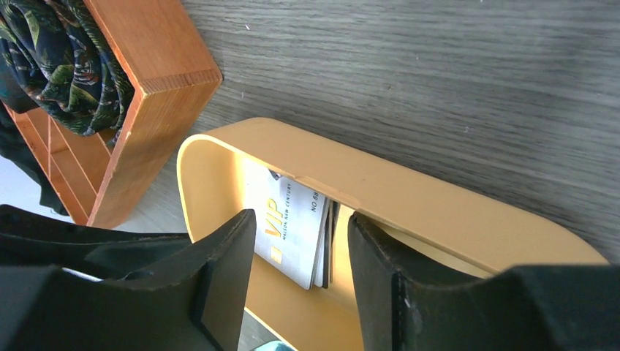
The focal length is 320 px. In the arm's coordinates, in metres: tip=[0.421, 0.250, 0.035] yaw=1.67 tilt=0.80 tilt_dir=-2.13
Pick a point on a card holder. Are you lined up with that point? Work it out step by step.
Card holder: at (474, 233)
Spot straight below the gripper: (310, 211)
Gap right in the image ≈ 0.074 m
Gap up in the image ≈ 0.025 m, after correcting for the viewing angle (in raw pixels, the point is below the landing spot)
Image right, in the arm's axes = (cos(yaw), sin(yaw)) = (cos(1.67), sin(1.67)) = (-0.099, 0.995)
Image up, in the arm's axes = (-sin(yaw), cos(yaw)) = (-0.995, -0.099)
Move = gap right × image right + gap up × image up = 0.074 × (-0.099, 0.995) + 0.025 × (-0.995, -0.099) = (-0.032, 0.071) m
Target = tip + move = (0.421, 0.250) + (-0.032, 0.071) = (0.389, 0.321) m
Distance to move = √((-0.032)² + 0.071²) = 0.078 m
Lined up (within 0.02 m)? 0.078 ≥ 0.02, so no
